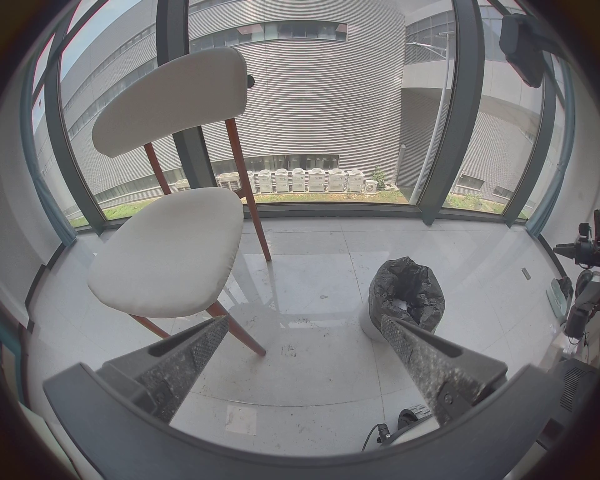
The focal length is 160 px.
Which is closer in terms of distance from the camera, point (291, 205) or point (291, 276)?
point (291, 276)

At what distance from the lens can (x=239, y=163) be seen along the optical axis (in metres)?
0.41

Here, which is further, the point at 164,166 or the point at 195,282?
the point at 164,166

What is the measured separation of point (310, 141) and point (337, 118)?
18.3 cm

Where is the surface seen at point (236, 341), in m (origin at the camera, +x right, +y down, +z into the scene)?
(-0.233, 0.373, 0.517)

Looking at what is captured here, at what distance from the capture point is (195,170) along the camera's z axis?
71.9cm

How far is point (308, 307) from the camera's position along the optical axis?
24.27 inches

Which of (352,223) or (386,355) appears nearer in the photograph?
(386,355)

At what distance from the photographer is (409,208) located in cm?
101.0

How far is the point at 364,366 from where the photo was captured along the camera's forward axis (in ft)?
1.48

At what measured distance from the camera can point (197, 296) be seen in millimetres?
185

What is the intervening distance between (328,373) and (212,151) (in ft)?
3.82

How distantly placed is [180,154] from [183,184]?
0.23m

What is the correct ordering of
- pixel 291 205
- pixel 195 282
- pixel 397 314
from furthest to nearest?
pixel 291 205
pixel 397 314
pixel 195 282

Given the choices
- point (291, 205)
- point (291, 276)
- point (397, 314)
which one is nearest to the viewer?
point (397, 314)

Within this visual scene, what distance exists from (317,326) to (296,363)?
15.6 centimetres

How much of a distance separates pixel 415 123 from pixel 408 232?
0.66m

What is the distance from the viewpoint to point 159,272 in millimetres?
204

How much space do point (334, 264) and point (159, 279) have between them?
68.6 cm

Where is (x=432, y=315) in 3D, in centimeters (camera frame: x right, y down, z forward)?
(34.8, 19.7, 32.9)

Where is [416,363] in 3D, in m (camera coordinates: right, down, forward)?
(0.055, 0.058, 0.054)

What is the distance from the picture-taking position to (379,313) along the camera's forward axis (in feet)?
1.22

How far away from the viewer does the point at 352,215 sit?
3.291 ft
